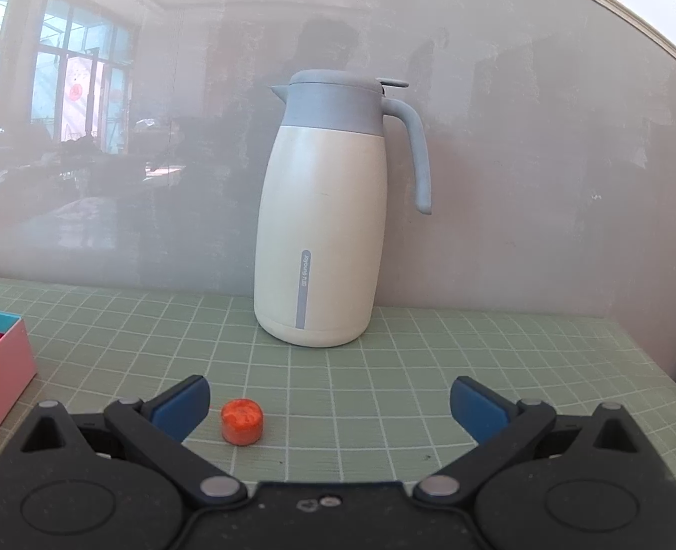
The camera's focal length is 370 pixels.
Query: Relative to the camera, is pixel column 299, row 162 nearer than the orange fruit chunk at column 241, row 421? True or false?
Result: false
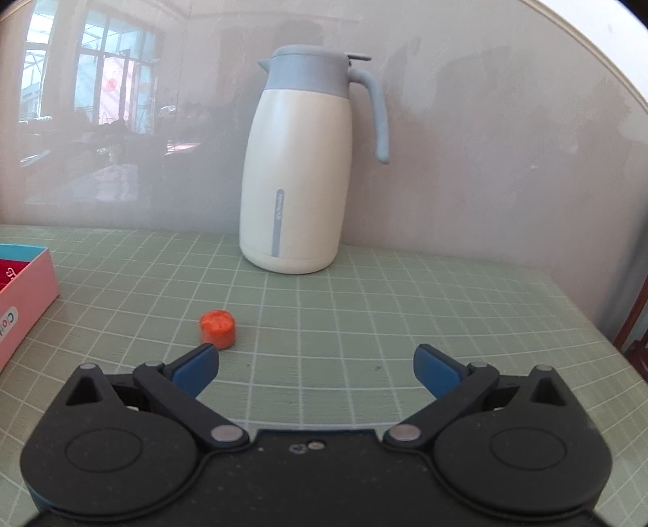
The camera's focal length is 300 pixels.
Query: Relative to the camera, is the orange carrot chunk at column 218, row 323 nearer than pixel column 346, row 17? True or false?
Result: true
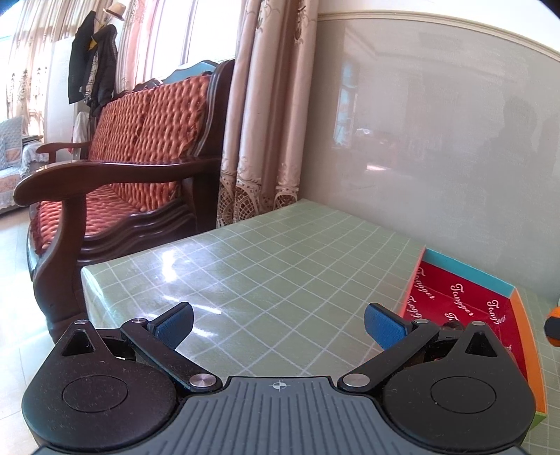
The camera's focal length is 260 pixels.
Query: Relative to the camera, is pixel column 105, row 281 nearer than the green gridded tablecloth at column 280, row 265? True or false?
Result: true
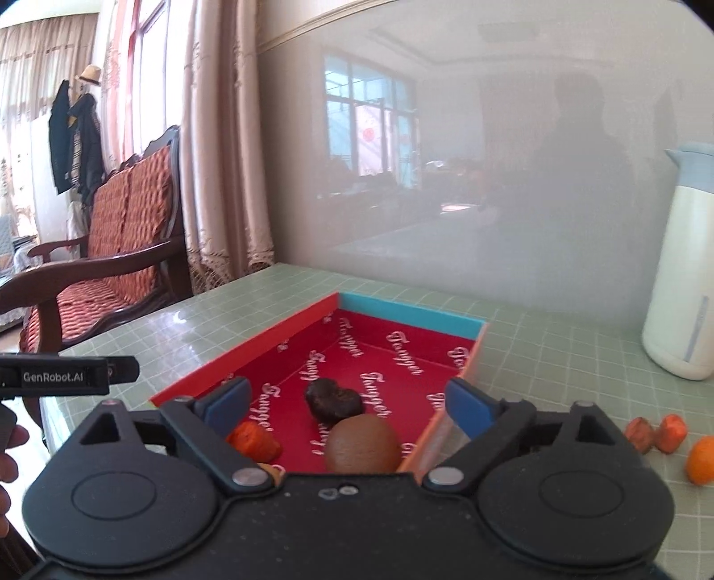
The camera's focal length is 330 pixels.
Query: Relative to the camera, is the brown kiwi at column 363, row 444 nearer than the red tray at column 402, row 313? True or false?
Result: true
